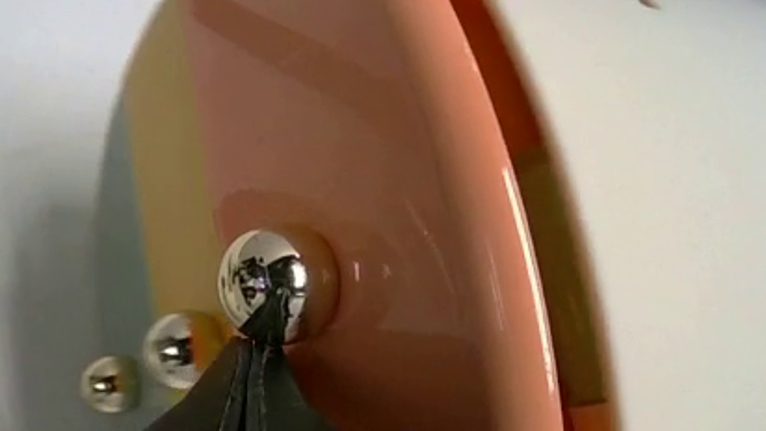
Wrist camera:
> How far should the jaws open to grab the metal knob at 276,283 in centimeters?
The physical width of the metal knob at 276,283 comes out to 2.2 cm.
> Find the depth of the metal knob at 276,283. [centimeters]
Along the camera's viewing axis, the metal knob at 276,283 is 12.9 cm out.
